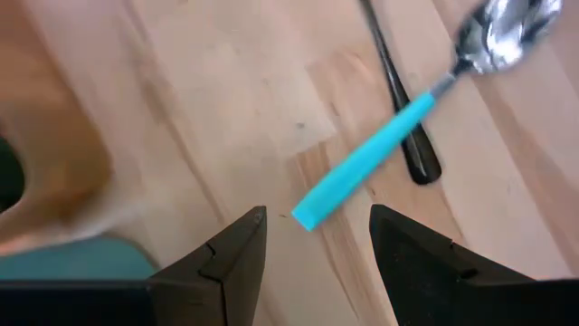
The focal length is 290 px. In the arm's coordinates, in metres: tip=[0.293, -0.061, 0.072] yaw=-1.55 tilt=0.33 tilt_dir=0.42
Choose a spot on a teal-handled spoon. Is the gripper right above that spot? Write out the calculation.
Teal-handled spoon: pixel (362, 167)
Spot straight below the gripper: (325, 191)
Error right in the image ≈ 0.022 m
Error up in the image ≈ 0.015 m
Image right, in the arm's axes = (cos(yaw), sin(yaw)) = (cos(-1.55), sin(-1.55)) = (0.021, -1.000)
Image up, in the arm's axes = (-sin(yaw), cos(yaw)) = (1.000, 0.021)
Move = error right · image right + error up · image up = 0.022 · (0.021, -1.000) + 0.015 · (1.000, 0.021) = (0.015, -0.022) m
Target = tip + move = (0.293, -0.061) + (0.015, -0.022) = (0.308, -0.083) m
Distance to move = √(0.015² + (-0.022)²) = 0.027 m
Lined up (within 0.02 m)? 0.027 ≥ 0.02, so no
